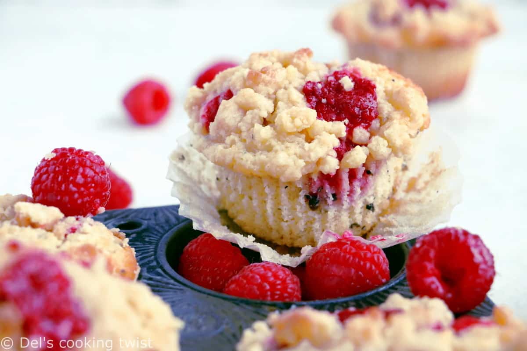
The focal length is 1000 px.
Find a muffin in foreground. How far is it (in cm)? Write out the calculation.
Pixel: (310, 150)
Endpoints: (177, 150), (442, 165)
Span in pixels = sqrt((442 - 177)^2 + (165 - 150)^2) = 265 px
Actual span ≈ 7.6 cm
Depth = focal length * actual span / span in pixels = 1000 * 7.6 / 265 = 28.7 cm
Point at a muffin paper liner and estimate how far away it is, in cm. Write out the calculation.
Pixel: (392, 227)
Endpoints: (181, 204), (459, 193)
Span in pixels = sqrt((459 - 181)^2 + (204 - 193)^2) = 278 px
Actual span ≈ 8.5 cm
Depth = focal length * actual span / span in pixels = 1000 * 8.5 / 278 = 30.6 cm
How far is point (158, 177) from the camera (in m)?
0.41
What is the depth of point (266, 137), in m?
0.28
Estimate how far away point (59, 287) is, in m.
0.20
